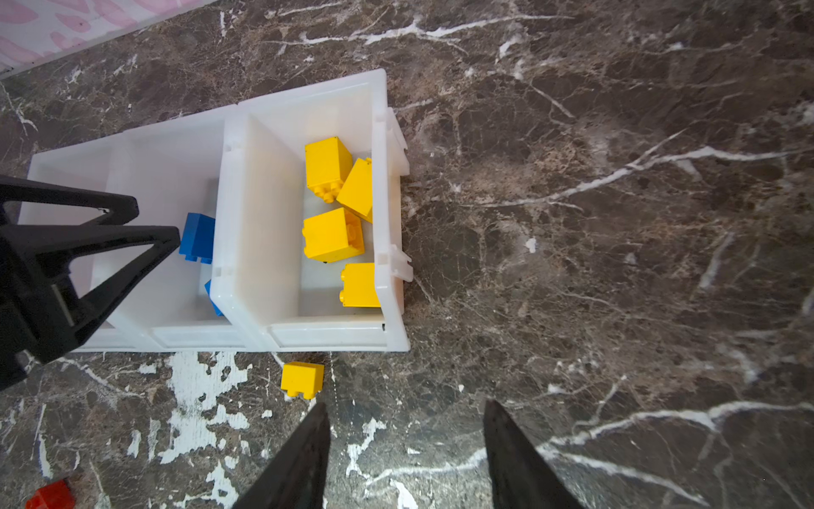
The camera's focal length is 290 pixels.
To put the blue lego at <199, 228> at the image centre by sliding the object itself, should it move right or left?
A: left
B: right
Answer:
B
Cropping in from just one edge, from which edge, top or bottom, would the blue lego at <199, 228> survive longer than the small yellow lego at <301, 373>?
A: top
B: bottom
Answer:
B
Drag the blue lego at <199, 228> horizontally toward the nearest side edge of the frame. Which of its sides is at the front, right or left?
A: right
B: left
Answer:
B
